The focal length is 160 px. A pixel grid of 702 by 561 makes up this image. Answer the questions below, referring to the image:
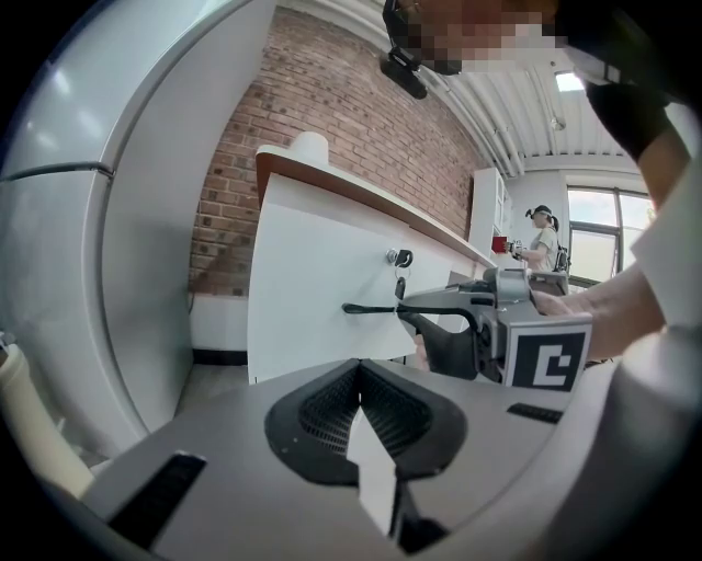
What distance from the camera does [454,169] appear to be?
1321 mm

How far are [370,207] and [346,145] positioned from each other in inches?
30.33

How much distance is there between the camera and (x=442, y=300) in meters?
0.158

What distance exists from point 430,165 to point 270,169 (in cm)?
142.5

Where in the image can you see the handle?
(370, 310)

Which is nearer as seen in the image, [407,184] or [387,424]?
[387,424]

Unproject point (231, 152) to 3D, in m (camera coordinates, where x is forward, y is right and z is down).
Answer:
(0.539, -0.546, -0.574)

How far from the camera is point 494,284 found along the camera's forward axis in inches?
5.59

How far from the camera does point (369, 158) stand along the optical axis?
2.868 ft

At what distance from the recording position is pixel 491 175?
1279 mm

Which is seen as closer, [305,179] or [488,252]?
[305,179]

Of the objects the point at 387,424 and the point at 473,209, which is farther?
the point at 473,209

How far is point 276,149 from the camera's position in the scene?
0.576 ft

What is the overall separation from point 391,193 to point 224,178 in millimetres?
938

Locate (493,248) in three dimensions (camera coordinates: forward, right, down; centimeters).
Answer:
(141.6, 146.1, -32.9)

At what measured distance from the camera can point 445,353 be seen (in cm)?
15.8

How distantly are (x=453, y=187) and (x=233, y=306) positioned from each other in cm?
196.3

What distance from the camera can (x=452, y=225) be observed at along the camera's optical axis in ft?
4.663

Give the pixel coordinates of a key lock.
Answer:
[400,260]
